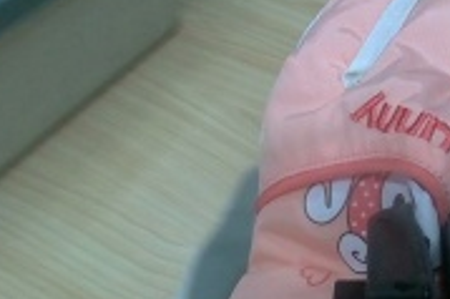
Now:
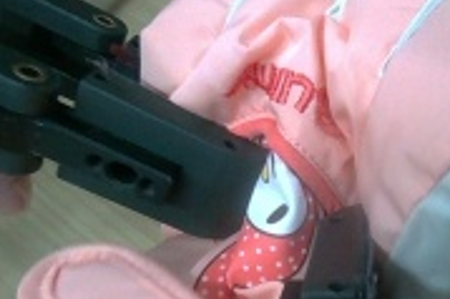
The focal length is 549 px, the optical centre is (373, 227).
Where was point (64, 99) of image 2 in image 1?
moved
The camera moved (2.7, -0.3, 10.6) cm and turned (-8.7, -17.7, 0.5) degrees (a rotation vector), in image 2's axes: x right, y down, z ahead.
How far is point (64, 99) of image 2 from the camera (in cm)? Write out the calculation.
Same point in image 1: it moved, so can't triangulate
Depth ~ 8.8 cm
